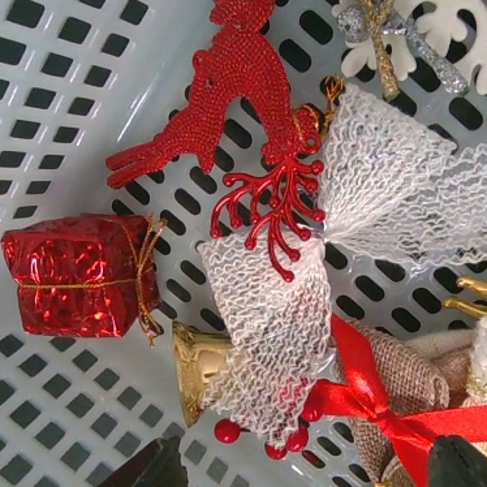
<question>How far forward, along the gripper's axis, is the red ribbon @ [360, 397] from the tips of the jaws (mm)? Digits only.</question>
<answer>48</answer>
<question>Looking at this frame, how far are the fingertips from the white perforated plastic basket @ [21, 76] (mm)? Digits only.</question>
<answer>115</answer>
<question>What translation of the gripper, in its own frame, lands the fingertips on the red present @ [82, 270] (mm)?</question>
<answer>64 left, 12 up, 61 forward</answer>
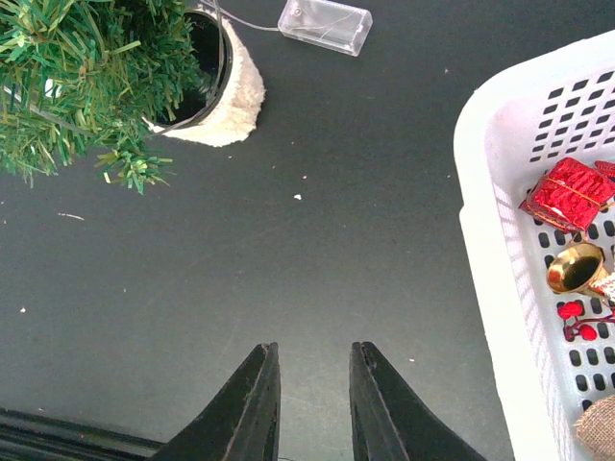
<question>How far forward, along the gripper's axis, is the shiny red gift-box ornament @ [567, 199] from the tips of the jaws (mm)? Digits only.</question>
<answer>139</answer>
<question>Looking at this frame, how far are the fingertips from the white perforated plastic basket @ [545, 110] (mm)? Digits only.</question>
<answer>188</answer>
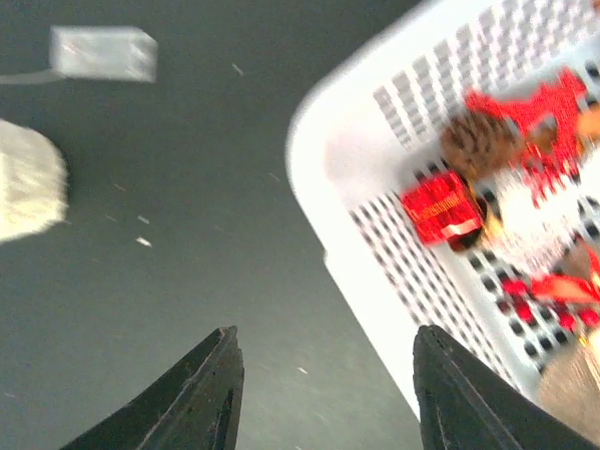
<question>How far forward, along the gripper's axis, is the white basket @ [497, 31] from the tips of the jaws (mm)? Digits only.</question>
<answer>115</answer>
<question>Looking at this frame, how far are the fingertips from the orange ribbon @ [562, 289] (mm)? Digits only.</question>
<answer>178</answer>
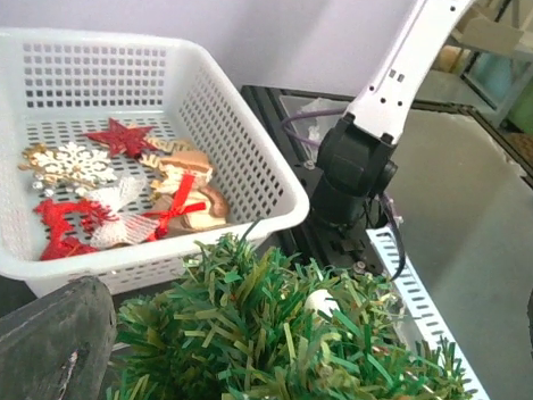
<question>How far forward, along the gripper's axis, is the orange ribbon from the tips of the jaws (mm)? Digits only.</question>
<answer>319</answer>
